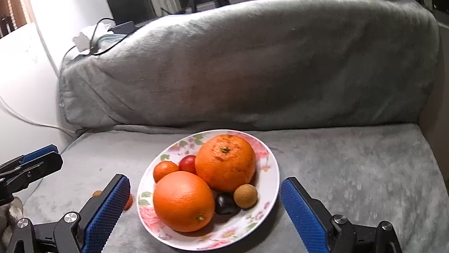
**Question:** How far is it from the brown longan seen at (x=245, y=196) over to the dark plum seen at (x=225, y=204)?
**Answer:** 2.5cm

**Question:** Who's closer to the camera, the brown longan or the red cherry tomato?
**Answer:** The brown longan

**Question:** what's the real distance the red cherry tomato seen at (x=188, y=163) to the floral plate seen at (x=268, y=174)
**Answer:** 10.5cm

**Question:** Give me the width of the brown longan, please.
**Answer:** 2.6cm

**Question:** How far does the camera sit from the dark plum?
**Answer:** 19.4cm

